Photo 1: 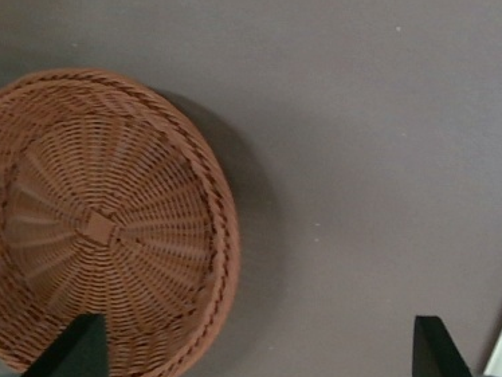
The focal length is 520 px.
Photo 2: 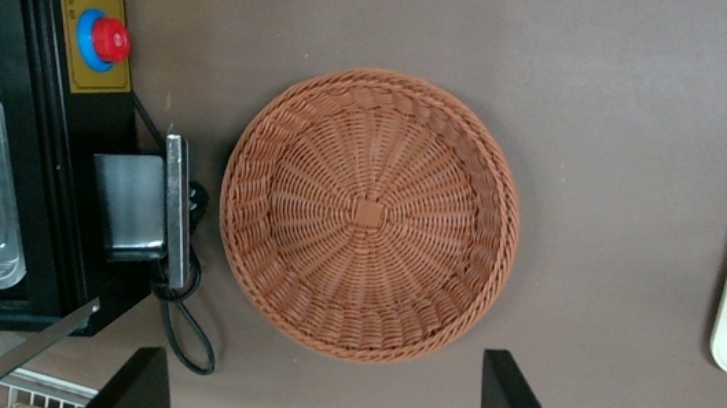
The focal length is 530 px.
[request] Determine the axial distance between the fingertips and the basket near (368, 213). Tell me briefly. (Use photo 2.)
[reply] Estimated 38.5 centimetres.
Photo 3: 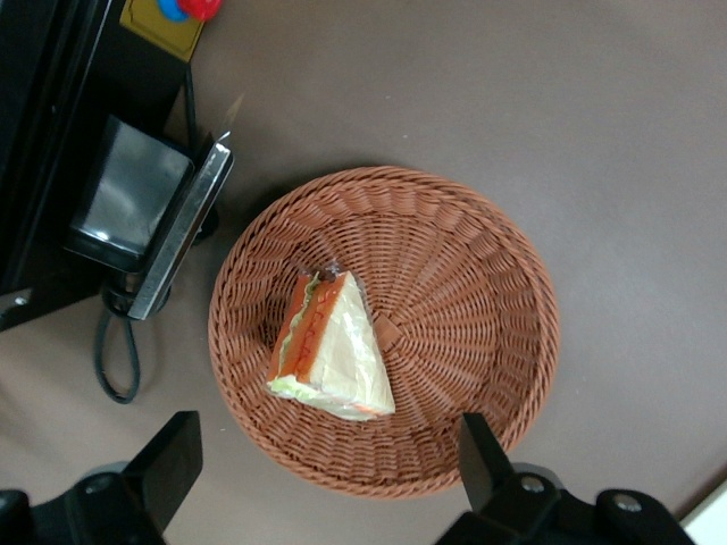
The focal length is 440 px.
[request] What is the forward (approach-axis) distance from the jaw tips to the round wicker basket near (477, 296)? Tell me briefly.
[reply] Approximately 23.4 centimetres.
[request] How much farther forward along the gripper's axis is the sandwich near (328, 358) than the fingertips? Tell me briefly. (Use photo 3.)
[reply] Around 14.9 centimetres to go.
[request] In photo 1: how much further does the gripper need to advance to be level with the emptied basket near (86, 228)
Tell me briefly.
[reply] Roughly 31.6 centimetres ahead of the tips.
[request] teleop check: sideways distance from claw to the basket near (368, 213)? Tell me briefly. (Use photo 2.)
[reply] 1.4 centimetres to the right, roughly.
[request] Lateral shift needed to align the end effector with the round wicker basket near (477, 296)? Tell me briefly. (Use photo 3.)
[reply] 11.3 centimetres to the right, roughly.
